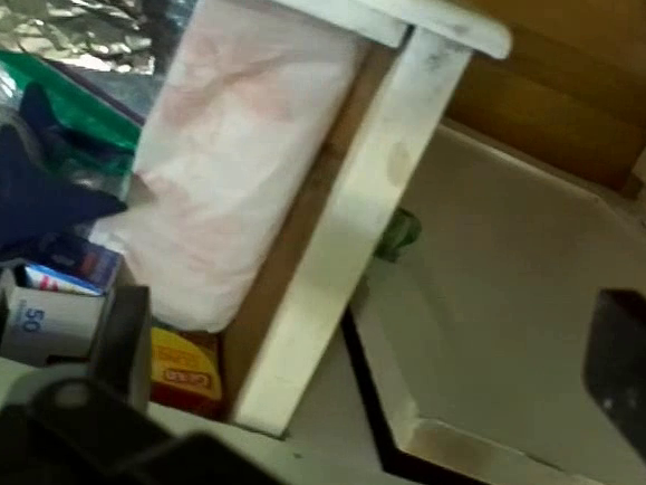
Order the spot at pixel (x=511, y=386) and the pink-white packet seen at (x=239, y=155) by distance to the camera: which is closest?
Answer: The pink-white packet seen at (x=239, y=155)
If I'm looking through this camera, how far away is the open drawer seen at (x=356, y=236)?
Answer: 0.314m
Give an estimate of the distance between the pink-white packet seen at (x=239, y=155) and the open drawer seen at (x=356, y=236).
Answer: 0.065m
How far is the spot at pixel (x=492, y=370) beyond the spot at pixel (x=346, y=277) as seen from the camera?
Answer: 0.125m
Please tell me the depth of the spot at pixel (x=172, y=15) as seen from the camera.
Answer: 0.318m
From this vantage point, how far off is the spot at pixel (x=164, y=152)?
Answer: 0.345m
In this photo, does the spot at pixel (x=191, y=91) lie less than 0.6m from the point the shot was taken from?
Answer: Yes
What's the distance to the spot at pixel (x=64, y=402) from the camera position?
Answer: 0.109m
